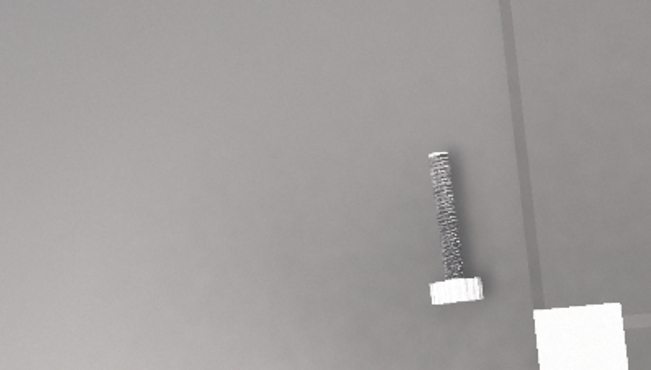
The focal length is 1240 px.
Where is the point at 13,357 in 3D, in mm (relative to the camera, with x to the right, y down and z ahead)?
(-47, 26, 191)

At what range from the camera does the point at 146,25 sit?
19.1 centimetres

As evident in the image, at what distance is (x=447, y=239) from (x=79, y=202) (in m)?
0.058

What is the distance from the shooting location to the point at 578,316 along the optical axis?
0.169m

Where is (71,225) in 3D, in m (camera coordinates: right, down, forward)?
(-0.039, 0.006, 0.191)

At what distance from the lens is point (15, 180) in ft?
0.635

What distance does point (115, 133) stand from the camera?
7.49 inches

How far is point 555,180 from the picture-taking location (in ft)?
0.563

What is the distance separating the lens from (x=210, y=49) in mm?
188

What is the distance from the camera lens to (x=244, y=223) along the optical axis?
18.4 cm

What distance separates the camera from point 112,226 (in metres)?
0.189
